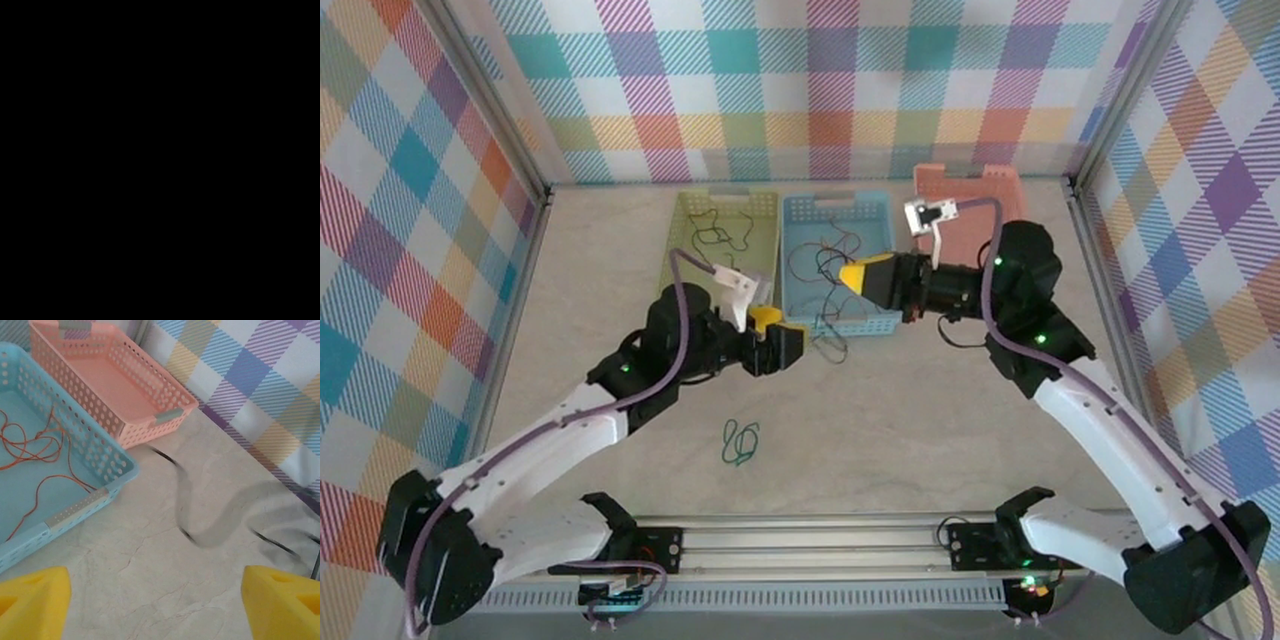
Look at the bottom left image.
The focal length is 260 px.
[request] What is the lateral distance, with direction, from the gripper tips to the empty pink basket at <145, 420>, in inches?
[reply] 0.5in left
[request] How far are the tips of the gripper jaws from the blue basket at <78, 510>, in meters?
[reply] roughly 0.193m
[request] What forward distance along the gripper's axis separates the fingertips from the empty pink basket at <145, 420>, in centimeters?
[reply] roughly 34.8cm
